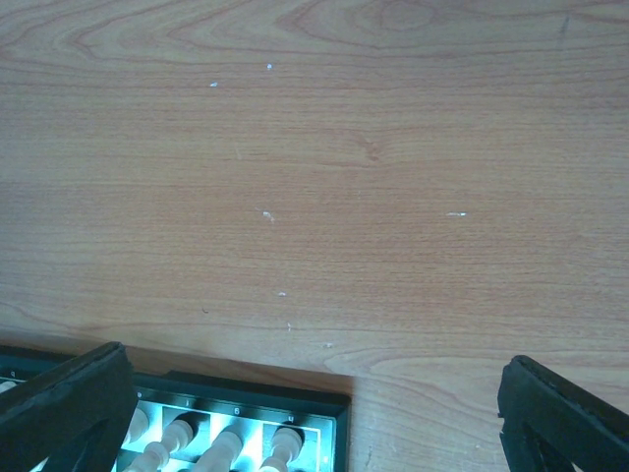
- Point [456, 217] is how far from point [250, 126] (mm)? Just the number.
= 127
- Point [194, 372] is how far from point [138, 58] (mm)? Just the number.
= 199
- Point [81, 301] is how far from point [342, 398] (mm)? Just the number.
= 183
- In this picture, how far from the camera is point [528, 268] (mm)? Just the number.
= 195
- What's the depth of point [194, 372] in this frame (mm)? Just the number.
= 240
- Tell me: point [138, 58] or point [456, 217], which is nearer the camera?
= point [456, 217]
